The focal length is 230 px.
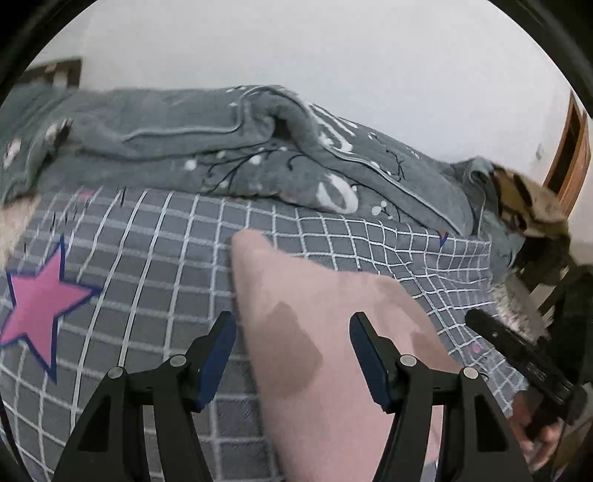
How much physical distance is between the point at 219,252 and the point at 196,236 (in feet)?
0.129

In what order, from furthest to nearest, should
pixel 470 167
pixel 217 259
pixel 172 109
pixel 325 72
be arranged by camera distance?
1. pixel 325 72
2. pixel 470 167
3. pixel 172 109
4. pixel 217 259

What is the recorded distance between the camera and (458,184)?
559 mm

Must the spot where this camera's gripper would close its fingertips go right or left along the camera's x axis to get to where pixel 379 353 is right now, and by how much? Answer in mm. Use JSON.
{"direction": "right", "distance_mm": 34}

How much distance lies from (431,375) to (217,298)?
0.713ft

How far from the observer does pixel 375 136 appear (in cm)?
54.1

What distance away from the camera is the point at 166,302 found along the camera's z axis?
20.8 centimetres

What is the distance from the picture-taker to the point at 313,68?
1.747 ft

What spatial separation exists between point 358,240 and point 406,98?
0.634 metres

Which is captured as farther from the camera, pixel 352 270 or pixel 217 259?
pixel 352 270

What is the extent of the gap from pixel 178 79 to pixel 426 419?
2.932 ft

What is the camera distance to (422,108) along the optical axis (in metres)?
0.598

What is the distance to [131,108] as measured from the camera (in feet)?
0.928

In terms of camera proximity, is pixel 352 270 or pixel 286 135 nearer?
pixel 352 270

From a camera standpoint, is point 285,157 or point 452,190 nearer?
point 285,157

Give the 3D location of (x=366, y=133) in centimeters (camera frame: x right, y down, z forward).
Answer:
(18.8, -31.7, 50.1)

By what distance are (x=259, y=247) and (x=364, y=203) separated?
0.840 ft

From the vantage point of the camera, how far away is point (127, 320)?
173 millimetres

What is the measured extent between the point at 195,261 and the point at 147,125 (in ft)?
0.867

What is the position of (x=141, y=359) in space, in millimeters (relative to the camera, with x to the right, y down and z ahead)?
(-133, 89, 153)

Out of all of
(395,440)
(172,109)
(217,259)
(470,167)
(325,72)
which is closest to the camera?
(395,440)

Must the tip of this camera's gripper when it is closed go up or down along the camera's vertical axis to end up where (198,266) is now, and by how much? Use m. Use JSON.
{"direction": "up", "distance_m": 0.024}

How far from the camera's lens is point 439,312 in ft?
1.050

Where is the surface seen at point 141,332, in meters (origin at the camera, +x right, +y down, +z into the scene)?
(-0.143, 0.070, 0.172)

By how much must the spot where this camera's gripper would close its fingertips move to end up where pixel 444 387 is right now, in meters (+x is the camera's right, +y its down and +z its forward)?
(0.055, 0.012, -0.072)

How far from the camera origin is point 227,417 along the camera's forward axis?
0.473 feet

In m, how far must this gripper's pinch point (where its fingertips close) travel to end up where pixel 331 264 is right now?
0.207
